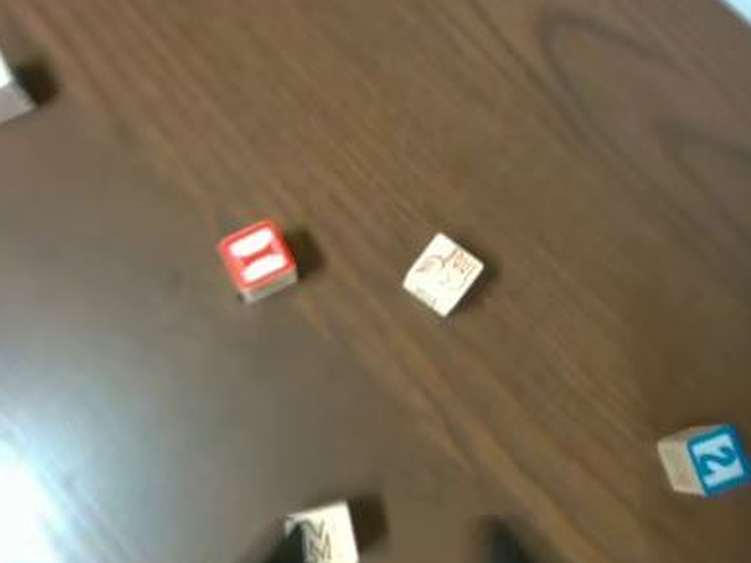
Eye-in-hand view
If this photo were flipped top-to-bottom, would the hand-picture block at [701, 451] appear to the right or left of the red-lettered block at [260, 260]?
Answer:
right
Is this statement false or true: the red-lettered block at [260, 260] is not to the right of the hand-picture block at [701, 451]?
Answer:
true
